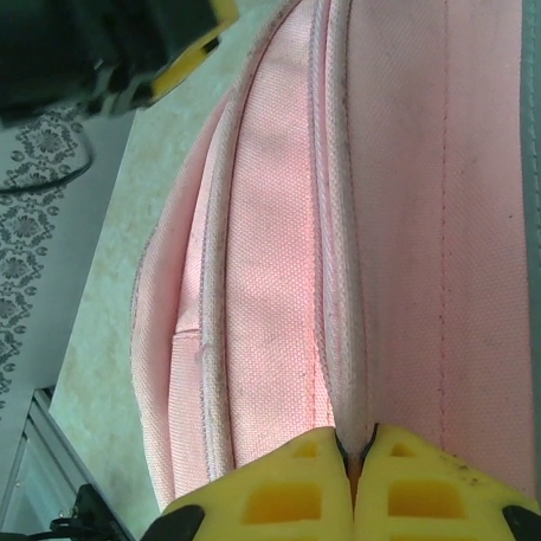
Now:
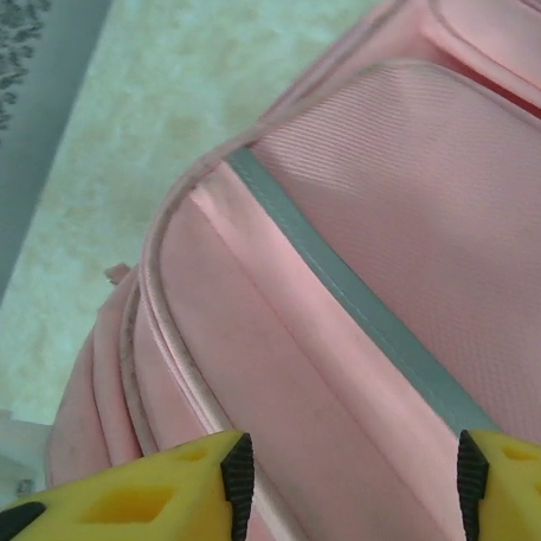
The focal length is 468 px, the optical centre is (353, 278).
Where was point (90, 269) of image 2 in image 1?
hidden
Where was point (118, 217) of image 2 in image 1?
hidden
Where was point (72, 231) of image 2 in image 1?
[134, 243]
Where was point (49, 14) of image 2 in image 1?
hidden
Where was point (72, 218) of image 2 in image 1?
[134, 231]
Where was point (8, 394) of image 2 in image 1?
[87, 394]
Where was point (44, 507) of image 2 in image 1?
on the gripper
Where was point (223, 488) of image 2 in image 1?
on the gripper
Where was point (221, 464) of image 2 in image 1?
on the gripper
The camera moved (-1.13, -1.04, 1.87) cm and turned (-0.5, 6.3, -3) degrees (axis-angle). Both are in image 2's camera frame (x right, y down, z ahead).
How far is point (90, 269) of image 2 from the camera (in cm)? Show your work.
Match in image 1: hidden, so can't triangulate
Depth ~ 49.6 cm
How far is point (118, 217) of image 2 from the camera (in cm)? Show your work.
Match in image 1: hidden, so can't triangulate
Depth ~ 48.4 cm
